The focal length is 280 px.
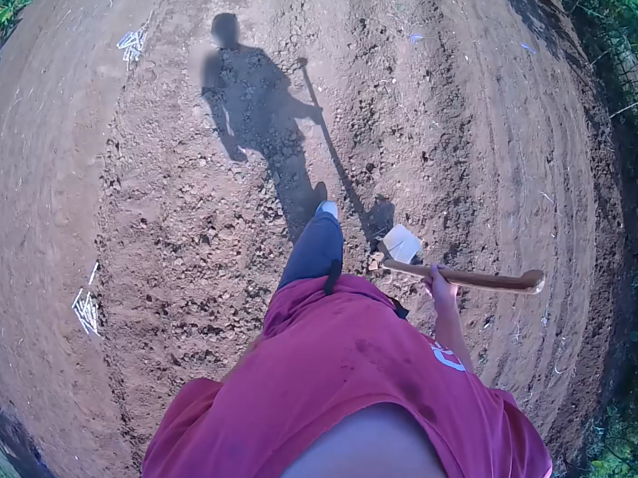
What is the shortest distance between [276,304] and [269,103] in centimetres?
119.3

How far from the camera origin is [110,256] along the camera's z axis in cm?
125.9

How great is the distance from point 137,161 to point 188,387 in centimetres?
146.1

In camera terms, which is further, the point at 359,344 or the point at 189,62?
the point at 189,62

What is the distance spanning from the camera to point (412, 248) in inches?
48.33

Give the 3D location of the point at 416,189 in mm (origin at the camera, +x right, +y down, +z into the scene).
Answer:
(537, -270, 1451)

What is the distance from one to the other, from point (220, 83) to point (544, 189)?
6.990 feet

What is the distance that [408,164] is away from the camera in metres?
1.417

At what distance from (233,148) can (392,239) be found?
95.2 centimetres

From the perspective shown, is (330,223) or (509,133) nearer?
(330,223)

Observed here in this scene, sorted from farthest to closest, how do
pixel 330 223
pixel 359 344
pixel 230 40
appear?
pixel 230 40 → pixel 330 223 → pixel 359 344

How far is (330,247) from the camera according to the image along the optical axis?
760mm

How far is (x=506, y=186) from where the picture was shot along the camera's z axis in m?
1.392

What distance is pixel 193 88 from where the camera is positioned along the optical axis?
4.408ft

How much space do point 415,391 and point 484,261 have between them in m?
1.445

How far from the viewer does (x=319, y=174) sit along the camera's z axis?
1.421 m

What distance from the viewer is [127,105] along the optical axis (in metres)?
1.247

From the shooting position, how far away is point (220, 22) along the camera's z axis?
4.292ft

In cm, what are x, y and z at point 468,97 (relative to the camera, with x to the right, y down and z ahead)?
(91.7, -85.5, 134.7)

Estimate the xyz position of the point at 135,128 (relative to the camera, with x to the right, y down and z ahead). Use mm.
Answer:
(-1067, -654, 1279)

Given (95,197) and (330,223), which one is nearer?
(330,223)

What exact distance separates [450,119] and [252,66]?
1.217 metres

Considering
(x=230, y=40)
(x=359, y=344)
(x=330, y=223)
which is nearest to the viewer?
(x=359, y=344)
